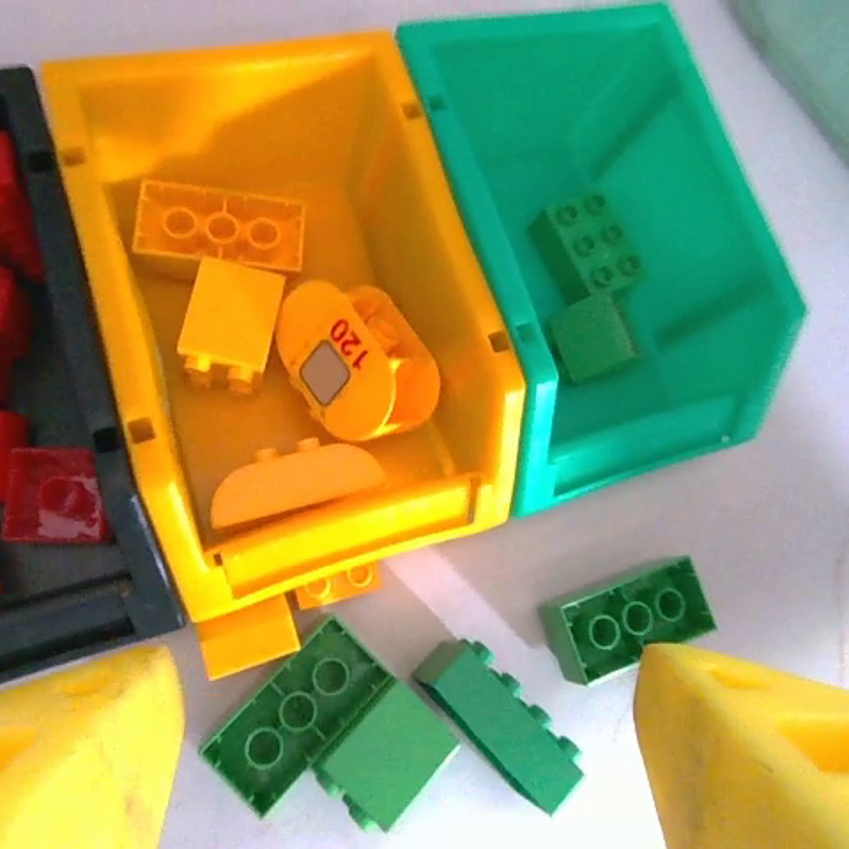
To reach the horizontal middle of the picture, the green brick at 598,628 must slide left.
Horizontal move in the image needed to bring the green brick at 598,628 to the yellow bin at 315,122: left.
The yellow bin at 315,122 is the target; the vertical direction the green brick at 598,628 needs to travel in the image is up.
